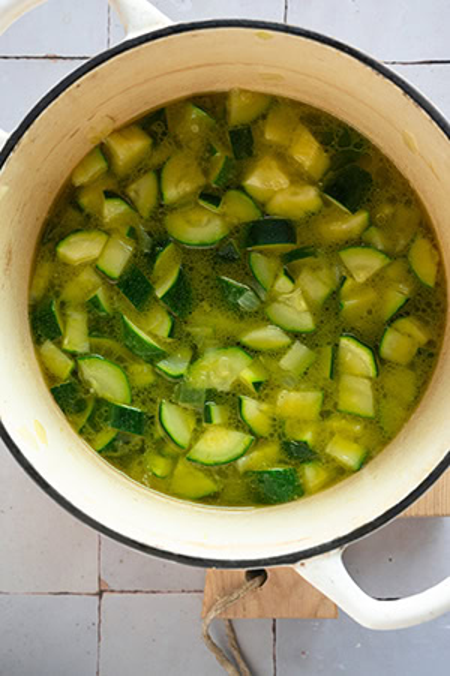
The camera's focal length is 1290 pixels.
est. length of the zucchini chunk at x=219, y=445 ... 3.8cm
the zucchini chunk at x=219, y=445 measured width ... 2.1cm
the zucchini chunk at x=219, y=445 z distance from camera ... 70.3cm
